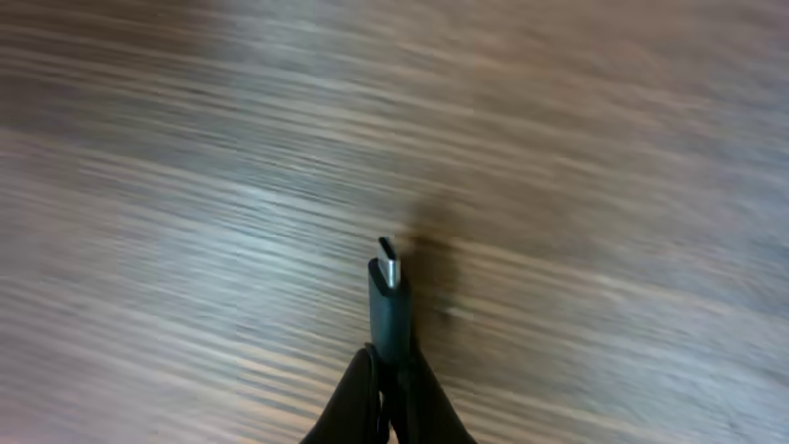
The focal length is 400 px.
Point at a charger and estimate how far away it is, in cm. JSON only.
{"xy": [390, 304], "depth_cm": 8.2}
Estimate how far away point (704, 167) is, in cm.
6.6
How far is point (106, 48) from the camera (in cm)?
8.3
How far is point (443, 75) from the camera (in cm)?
7.0
